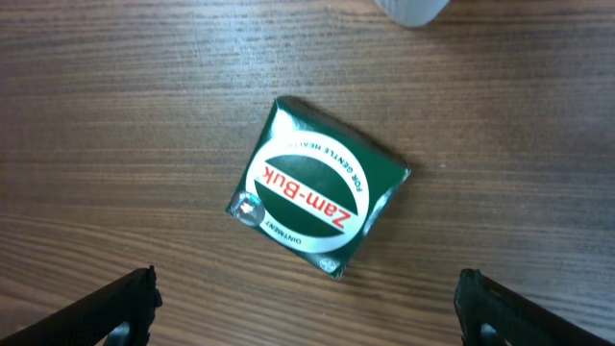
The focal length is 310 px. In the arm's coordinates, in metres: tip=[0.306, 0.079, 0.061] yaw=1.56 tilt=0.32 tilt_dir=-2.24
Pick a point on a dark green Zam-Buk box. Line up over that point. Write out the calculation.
Dark green Zam-Buk box: pixel (321, 182)
Going straight down, the gripper lands at: (331, 226)
Offset right in the picture ≈ -0.005 m
Offset up in the picture ≈ 0.020 m
Picture right, in the arm's axes = (cos(yaw), sin(yaw)) = (cos(1.56), sin(1.56)) = (0.011, 1.000)
Picture up, in the arm's axes = (-sin(yaw), cos(yaw)) = (-1.000, 0.011)
Move = offset right × picture right + offset up × picture up = -0.005 × (0.011, 1.000) + 0.020 × (-1.000, 0.011) = (-0.020, -0.005) m
Target = tip + move = (0.306, 0.079) + (-0.020, -0.005) = (0.286, 0.074) m
Distance to move = √((-0.020)² + (-0.005)²) = 0.021 m
Already lined up (within 0.02 m)? 0.021 ≥ 0.02, so no
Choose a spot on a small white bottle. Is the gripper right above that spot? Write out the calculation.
Small white bottle: pixel (413, 13)
Going straight down, the gripper lands at: (331, 226)
Offset right in the picture ≈ 0.027 m
Offset up in the picture ≈ 0.089 m
Picture right, in the arm's axes = (cos(yaw), sin(yaw)) = (cos(1.56), sin(1.56)) = (0.011, 1.000)
Picture up, in the arm's axes = (-sin(yaw), cos(yaw)) = (-1.000, 0.011)
Move = offset right × picture right + offset up × picture up = 0.027 × (0.011, 1.000) + 0.089 × (-1.000, 0.011) = (-0.089, 0.028) m
Target = tip + move = (0.306, 0.079) + (-0.089, 0.028) = (0.217, 0.107) m
Distance to move = √((-0.089)² + 0.028²) = 0.093 m
Lined up (within 0.02 m)? 0.093 ≥ 0.02, so no
